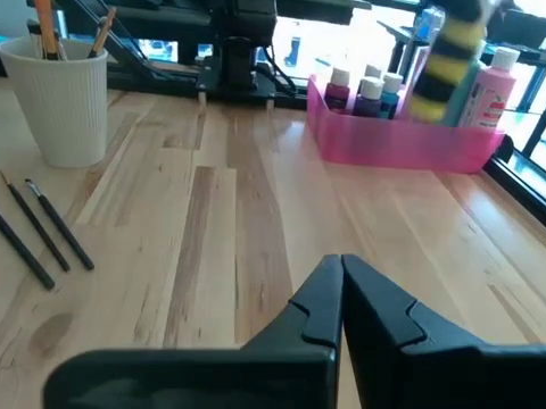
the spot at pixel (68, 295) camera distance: 261 millimeters.
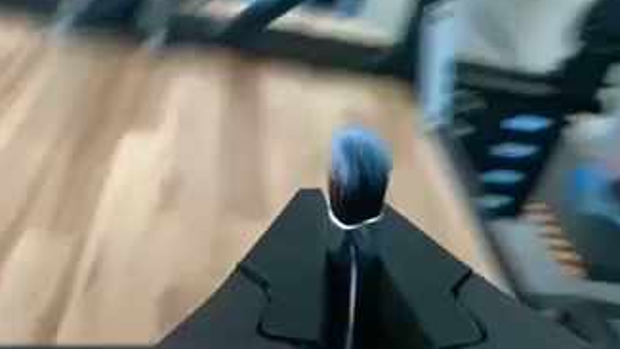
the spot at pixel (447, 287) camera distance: 73 millimeters.
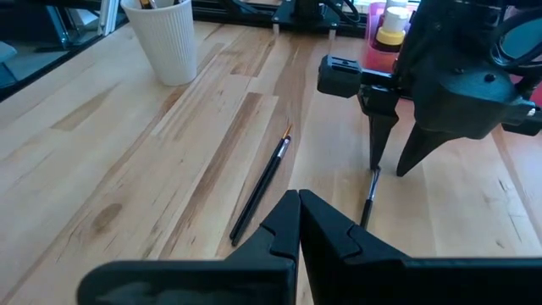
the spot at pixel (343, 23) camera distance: 505 millimeters.
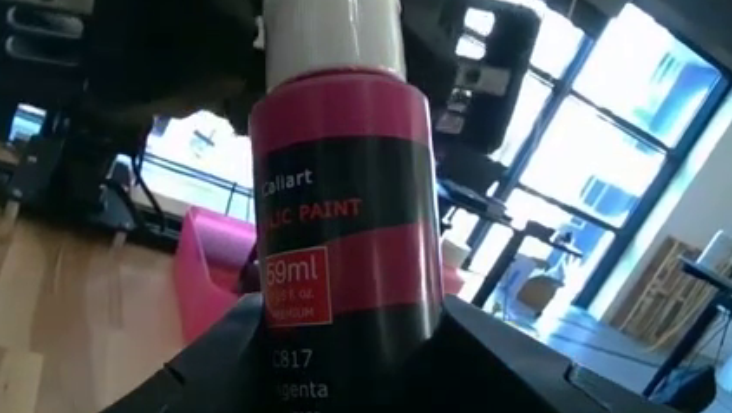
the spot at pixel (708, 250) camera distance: 3351 millimeters.
